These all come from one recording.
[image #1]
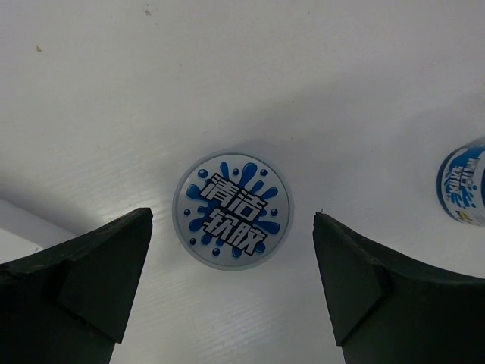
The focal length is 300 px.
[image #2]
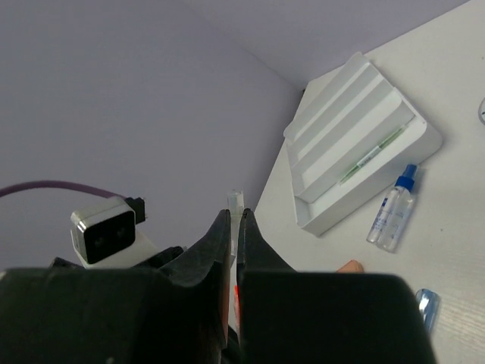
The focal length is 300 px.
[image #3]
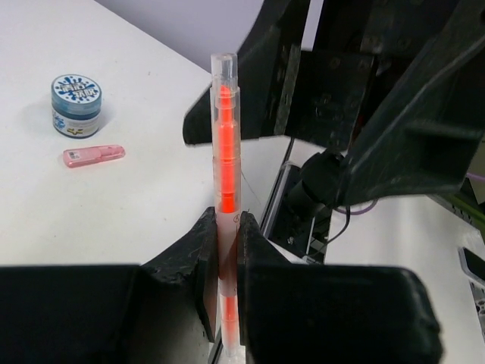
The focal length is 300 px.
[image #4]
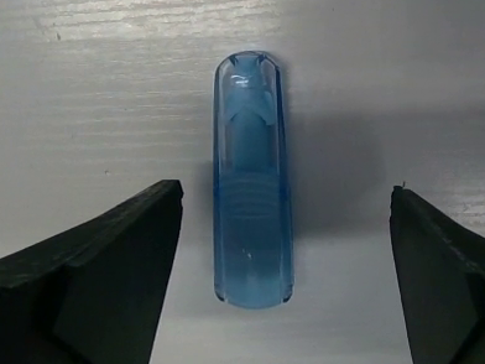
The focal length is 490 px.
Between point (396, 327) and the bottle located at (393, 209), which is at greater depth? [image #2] The bottle located at (393, 209).
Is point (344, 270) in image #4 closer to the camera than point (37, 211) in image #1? Yep.
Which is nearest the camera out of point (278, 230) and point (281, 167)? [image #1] Point (278, 230).
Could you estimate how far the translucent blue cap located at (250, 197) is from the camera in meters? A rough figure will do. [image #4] 0.15 metres.
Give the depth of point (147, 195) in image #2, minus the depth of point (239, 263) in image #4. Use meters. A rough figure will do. 0.57 metres.
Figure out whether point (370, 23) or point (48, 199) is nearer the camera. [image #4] Point (370, 23).
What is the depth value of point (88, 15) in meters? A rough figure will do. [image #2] 0.68 metres.
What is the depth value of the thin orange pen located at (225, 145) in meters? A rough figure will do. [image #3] 0.10 metres.
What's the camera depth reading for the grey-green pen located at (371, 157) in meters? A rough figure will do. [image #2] 0.52 metres.
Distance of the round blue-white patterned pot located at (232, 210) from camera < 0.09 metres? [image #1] Nope.
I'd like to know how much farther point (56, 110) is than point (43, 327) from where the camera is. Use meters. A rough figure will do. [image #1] 0.14 metres.
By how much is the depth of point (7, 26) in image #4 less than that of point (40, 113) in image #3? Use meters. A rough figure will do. 0.29 metres.
